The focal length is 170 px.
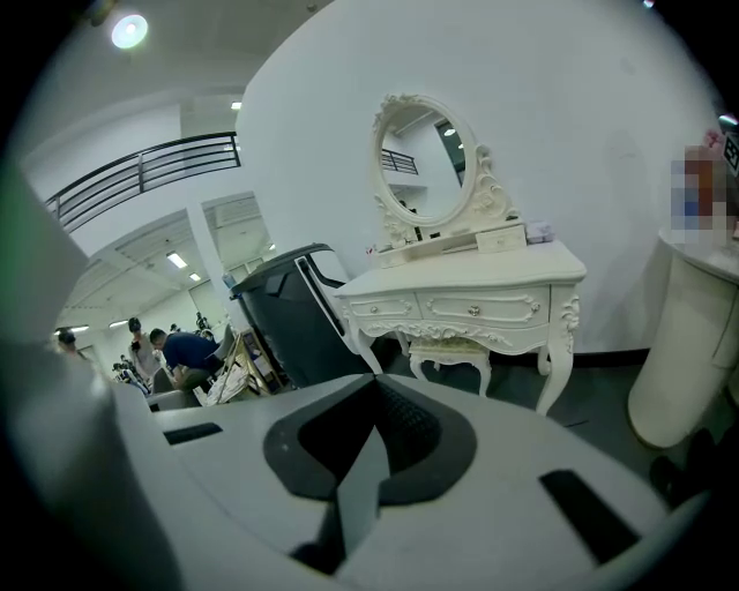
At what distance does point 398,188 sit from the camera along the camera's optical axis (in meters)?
0.863

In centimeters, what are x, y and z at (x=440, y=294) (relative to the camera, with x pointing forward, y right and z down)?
(52.9, 21.1, 0.9)

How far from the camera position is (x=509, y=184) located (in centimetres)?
53.6

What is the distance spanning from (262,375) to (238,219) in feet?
10.045

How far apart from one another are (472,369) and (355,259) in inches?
42.80

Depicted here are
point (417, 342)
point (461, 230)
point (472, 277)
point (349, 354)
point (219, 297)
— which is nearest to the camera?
point (472, 277)

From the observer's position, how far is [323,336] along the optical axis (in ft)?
3.346

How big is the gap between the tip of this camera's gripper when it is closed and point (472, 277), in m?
0.451

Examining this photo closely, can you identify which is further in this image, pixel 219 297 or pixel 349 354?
pixel 219 297

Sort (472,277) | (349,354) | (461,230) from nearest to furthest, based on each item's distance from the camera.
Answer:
1. (472,277)
2. (461,230)
3. (349,354)

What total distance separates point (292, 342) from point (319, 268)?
0.467 metres

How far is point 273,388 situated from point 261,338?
50.6 centimetres

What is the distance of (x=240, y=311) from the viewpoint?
194.7 centimetres

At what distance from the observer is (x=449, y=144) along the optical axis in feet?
1.995

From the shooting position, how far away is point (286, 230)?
171.6cm

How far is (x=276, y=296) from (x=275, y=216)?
144.7 cm

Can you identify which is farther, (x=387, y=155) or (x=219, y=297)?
(x=219, y=297)

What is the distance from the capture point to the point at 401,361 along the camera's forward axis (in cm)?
131.3

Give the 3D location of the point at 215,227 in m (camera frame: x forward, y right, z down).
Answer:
(2.518, -2.986, -1.209)

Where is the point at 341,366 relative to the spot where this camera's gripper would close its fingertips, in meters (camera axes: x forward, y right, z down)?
(0.965, -0.203, 0.432)

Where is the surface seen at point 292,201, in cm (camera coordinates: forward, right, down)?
(145.1, -76.0, -85.3)

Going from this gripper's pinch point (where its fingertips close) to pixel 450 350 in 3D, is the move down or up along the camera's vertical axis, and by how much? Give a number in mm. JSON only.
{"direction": "down", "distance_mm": 198}

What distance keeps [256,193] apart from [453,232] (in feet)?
8.276

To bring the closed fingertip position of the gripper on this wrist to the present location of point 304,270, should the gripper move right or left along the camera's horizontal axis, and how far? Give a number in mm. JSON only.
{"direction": "left", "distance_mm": 397}

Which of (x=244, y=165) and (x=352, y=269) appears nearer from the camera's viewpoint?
(x=352, y=269)

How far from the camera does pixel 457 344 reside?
0.683 m

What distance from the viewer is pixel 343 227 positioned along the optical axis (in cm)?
119.4
